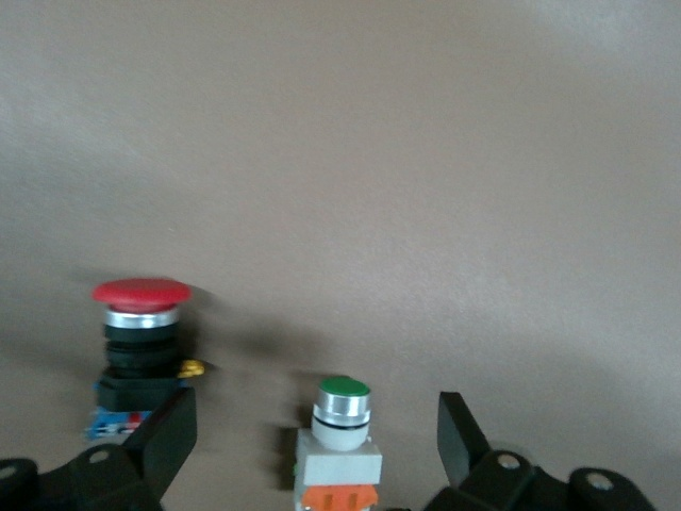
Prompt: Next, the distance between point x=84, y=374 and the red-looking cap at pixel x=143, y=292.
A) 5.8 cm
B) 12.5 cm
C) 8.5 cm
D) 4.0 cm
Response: A

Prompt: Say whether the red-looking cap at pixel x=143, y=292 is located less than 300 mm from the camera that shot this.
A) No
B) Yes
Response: B

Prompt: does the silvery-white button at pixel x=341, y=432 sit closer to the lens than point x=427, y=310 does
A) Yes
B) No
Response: A

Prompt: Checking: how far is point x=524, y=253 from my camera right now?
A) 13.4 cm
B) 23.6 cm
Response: B

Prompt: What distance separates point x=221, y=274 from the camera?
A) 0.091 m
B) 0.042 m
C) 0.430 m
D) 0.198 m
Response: D

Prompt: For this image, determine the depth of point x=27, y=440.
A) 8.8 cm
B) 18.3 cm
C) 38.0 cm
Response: B

